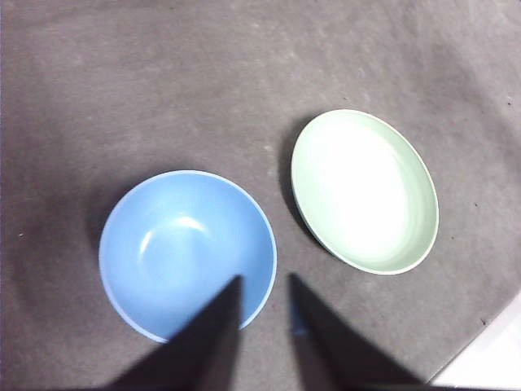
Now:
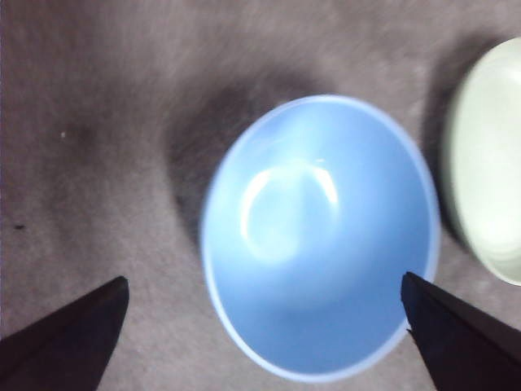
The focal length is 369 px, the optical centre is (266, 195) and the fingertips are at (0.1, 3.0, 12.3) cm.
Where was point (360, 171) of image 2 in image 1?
[222, 216]
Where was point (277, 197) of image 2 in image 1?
[165, 244]
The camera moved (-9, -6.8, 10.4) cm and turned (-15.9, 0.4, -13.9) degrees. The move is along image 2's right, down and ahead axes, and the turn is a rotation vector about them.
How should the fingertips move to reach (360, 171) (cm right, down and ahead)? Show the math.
Same point in image 1: (222, 216)
Lens distortion: small
With the camera's turn undone = (222, 216) rotated by (15.9, -0.4, 13.9) degrees = (227, 101)
Shift in x = 227 - 360 = -133 px
Pixels from centre = 227 - 266 = -39 px
Depth = (focal length · move right - pixels from centre · move ahead) / shift = (369 · (-9) - (-39) · 10.4) / (-133) = (-3321 - (-405.6)) / (-133) = -2915.4 / (-133) = 21.9 cm
Right of the camera = (x - centre x) · depth / focal length = (360 - 266) · 21.9 / 369 = 5.6 cm
Down from the camera = (y - centre y) · depth / focal length = (171 - 195) · 21.9 / 369 = -1.4 cm
From the fingertips = (right, down, depth) - fingertips = (5.6, -1.4, 21.9) - (0.1, 3.0, 12.3) = (5.5, -4.4, 9.6) cm
Between the fingers? no
